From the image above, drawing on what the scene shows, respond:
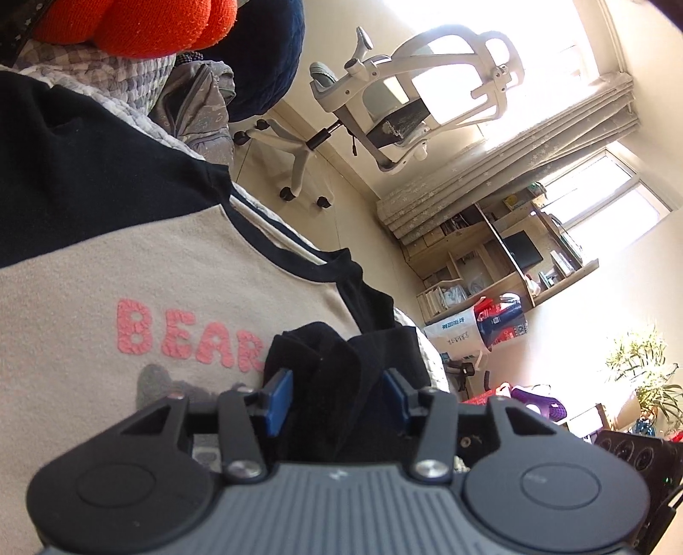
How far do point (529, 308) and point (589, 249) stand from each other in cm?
68.1

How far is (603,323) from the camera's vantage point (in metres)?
1.39

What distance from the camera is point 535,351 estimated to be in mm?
1648

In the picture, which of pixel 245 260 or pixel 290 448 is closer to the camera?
pixel 290 448

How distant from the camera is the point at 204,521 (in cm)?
4.2

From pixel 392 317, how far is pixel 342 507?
29.9 centimetres

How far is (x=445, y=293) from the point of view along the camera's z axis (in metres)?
2.08

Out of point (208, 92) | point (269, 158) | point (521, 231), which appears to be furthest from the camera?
point (521, 231)

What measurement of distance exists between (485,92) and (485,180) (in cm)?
125.6

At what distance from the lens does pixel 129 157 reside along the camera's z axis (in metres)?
0.15

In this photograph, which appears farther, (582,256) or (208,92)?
(582,256)

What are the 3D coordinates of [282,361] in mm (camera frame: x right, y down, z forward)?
(-31, 34, 178)

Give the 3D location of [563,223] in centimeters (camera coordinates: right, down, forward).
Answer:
(174.4, -59.4, 196.2)

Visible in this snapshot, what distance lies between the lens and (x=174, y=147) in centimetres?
21.5

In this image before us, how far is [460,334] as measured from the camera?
1.76 metres

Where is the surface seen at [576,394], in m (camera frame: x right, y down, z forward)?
(1.264, 0.495, 1.288)

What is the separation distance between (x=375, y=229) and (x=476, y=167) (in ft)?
2.77

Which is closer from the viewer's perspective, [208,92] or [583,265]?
[208,92]

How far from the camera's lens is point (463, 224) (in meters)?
2.25

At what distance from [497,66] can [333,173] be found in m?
1.37

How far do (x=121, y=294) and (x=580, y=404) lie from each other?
181.3 cm

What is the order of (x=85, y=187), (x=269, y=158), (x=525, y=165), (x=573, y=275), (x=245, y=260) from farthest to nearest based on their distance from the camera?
(x=525, y=165)
(x=573, y=275)
(x=269, y=158)
(x=245, y=260)
(x=85, y=187)

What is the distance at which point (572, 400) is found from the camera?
50.57 inches
